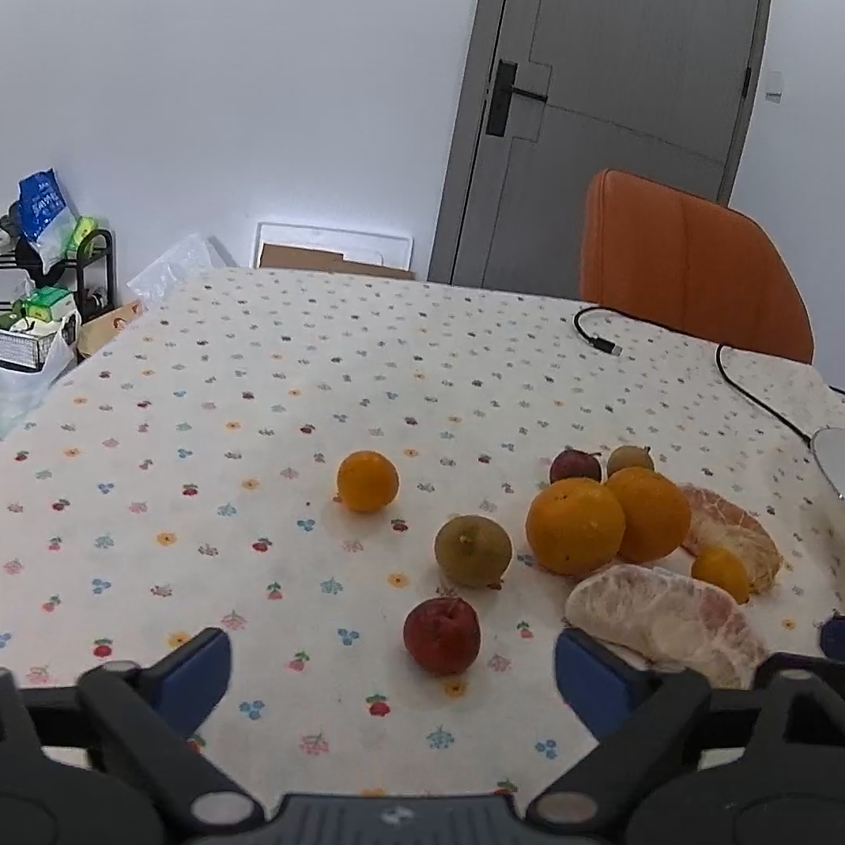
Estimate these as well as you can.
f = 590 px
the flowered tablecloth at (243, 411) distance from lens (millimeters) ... 298
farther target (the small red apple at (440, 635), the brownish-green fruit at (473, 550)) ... brownish-green fruit
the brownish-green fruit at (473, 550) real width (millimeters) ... 29
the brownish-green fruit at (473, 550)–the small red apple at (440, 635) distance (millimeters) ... 41
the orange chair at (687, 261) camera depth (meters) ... 0.70
